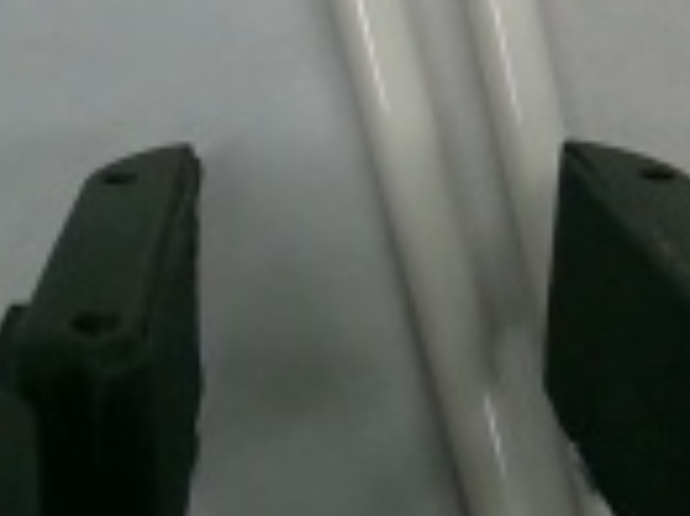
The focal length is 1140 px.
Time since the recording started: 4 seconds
1. what depth is the spot at pixel [545, 402] at
It's roughly 11.8 cm from the lens.
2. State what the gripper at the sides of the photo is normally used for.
Grasping and holding objects
3. Depth to the point at pixel [371, 7], please.
About 11.2 cm.
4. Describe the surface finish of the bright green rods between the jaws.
The rods are white rather than green, and they look smooth and shiny.
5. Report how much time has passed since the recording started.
4 seconds have passed since the recording started.
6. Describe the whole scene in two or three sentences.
Two black gripper jaws reach in from the left and right over a plain pale grey surface. Between them, two glossy white rod-like shapes run from the top toward the lower right, seeming to come together near the bottom. The picture is blurry, so it isn't clear exactly what the white object is.
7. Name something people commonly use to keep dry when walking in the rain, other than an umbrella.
A raincoat
